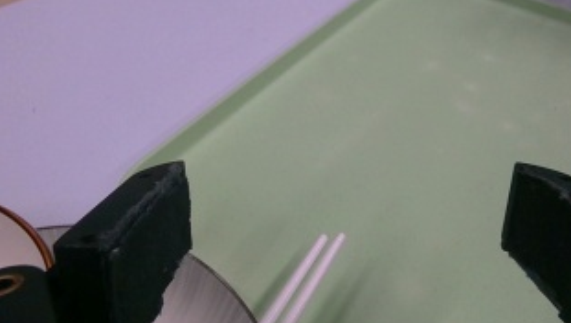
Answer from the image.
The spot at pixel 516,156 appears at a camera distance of 9.4 inches.
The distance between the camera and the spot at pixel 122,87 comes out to 11.1 inches.
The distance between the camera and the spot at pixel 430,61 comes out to 11.9 inches.
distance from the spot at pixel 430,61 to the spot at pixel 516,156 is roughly 4.1 inches
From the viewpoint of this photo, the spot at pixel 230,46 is 12.4 inches away.
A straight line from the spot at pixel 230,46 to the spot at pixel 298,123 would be 4.0 inches long.
